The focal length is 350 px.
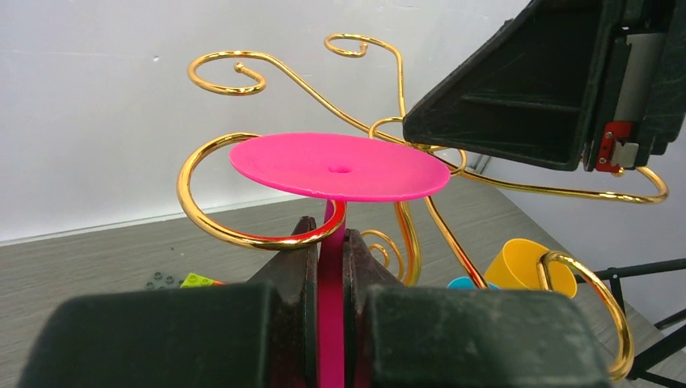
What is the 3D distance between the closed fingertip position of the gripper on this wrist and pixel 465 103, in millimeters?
85

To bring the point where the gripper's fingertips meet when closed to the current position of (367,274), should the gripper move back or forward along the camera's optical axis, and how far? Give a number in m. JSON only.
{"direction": "back", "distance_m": 0.057}

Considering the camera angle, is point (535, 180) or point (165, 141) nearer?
point (165, 141)

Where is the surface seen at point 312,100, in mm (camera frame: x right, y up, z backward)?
(-47, 147, -544)

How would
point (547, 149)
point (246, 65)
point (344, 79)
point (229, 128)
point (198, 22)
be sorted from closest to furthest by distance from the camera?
point (547, 149), point (198, 22), point (246, 65), point (229, 128), point (344, 79)

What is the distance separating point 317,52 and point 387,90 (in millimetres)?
157

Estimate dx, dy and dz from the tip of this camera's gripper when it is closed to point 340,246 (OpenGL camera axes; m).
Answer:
(0.002, 0.001, 0.035)

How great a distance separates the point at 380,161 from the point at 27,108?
1.448ft

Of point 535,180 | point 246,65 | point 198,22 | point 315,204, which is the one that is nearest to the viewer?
point 198,22

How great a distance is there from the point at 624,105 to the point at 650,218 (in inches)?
26.00

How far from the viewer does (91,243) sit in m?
0.464

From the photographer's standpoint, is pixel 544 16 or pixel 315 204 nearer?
pixel 544 16

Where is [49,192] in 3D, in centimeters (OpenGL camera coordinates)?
(-37.6, 0.2, -44.3)

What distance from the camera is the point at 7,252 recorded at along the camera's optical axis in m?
0.428

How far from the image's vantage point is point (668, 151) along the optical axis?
578mm

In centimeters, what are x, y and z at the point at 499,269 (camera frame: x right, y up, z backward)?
(17.4, -8.3, -38.6)

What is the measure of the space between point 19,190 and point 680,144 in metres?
0.962

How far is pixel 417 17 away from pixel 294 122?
0.824ft

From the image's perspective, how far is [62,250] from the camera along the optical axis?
447mm

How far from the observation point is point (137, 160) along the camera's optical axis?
471 mm

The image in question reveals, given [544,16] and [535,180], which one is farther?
[535,180]

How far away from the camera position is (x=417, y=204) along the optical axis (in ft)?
2.288

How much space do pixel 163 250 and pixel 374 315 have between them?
51.4cm

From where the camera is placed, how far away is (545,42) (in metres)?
0.131

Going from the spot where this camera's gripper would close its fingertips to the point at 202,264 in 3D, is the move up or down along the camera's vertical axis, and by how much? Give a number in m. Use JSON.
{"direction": "down", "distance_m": 0.078}

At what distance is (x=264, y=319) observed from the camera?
0.124 ft

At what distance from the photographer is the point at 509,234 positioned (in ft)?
2.270
